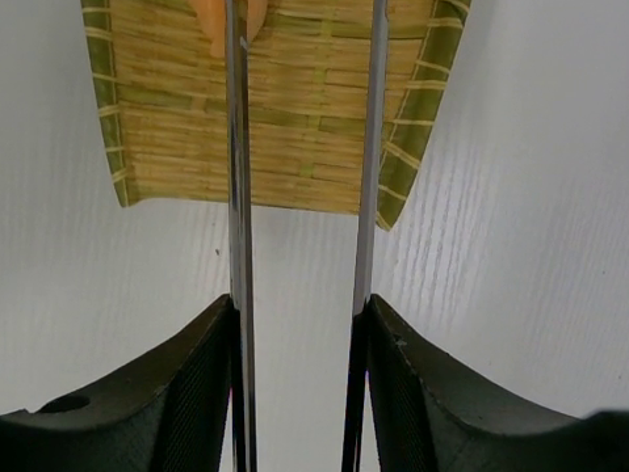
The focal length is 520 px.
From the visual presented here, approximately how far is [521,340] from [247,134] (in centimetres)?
18.1

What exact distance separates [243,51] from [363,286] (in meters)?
0.130

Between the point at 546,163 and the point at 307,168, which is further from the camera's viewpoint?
the point at 546,163

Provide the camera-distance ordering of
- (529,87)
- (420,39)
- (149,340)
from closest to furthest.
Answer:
(420,39) → (529,87) → (149,340)

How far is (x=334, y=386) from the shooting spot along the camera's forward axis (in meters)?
0.281

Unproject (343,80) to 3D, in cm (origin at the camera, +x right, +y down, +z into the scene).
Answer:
(1.3, -7.1, 23.3)

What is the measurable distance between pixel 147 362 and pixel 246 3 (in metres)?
0.181

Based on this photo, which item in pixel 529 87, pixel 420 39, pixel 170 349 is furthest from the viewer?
pixel 529 87

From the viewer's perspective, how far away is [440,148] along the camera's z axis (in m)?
0.258

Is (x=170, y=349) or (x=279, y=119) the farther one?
(x=279, y=119)

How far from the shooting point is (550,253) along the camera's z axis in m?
0.269

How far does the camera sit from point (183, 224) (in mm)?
262

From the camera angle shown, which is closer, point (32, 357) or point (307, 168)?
point (307, 168)

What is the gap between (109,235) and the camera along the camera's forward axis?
0.263 metres

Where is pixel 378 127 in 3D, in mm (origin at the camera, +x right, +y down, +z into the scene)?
(29, -48, 230)

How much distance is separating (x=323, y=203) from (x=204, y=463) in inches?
6.08

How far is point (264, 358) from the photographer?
277 mm

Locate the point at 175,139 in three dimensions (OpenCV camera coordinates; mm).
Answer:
(-62, -43, 230)

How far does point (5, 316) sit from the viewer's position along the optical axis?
270mm

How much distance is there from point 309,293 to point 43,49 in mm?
177

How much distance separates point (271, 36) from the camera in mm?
235

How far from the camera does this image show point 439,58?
21.7 cm

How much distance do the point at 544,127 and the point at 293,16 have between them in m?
0.135
